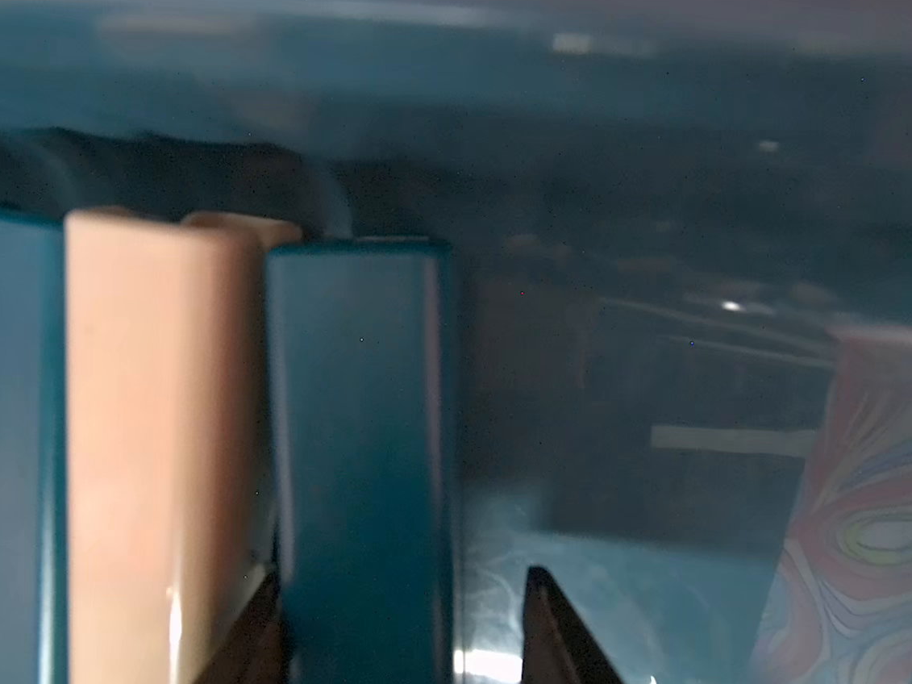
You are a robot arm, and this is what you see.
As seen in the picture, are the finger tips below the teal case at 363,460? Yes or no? yes
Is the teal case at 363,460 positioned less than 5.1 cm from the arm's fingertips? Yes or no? yes
